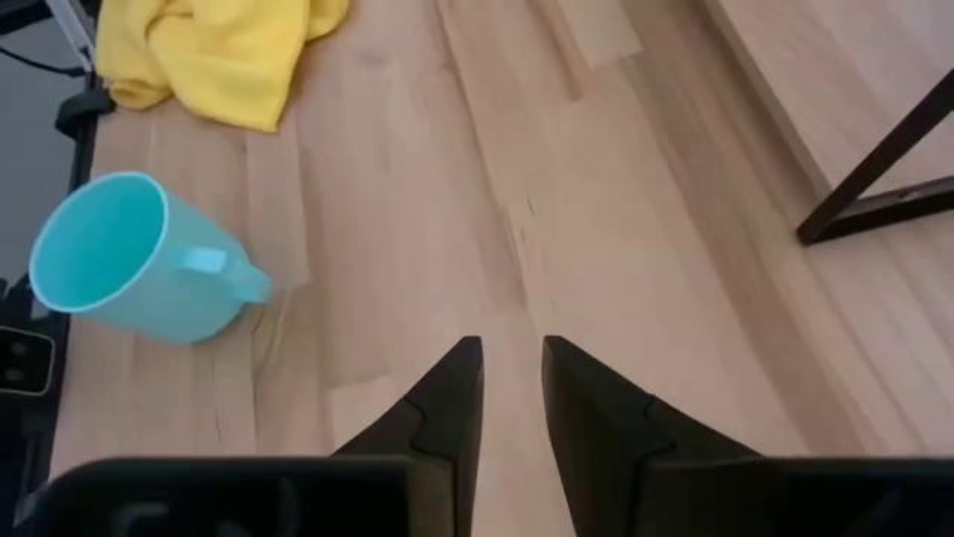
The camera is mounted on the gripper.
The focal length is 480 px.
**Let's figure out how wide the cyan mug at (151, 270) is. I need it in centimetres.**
7.5 centimetres

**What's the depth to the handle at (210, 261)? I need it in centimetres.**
25.8 centimetres

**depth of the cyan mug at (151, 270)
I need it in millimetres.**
250 millimetres

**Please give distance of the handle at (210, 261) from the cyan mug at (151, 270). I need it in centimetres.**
2.9 centimetres

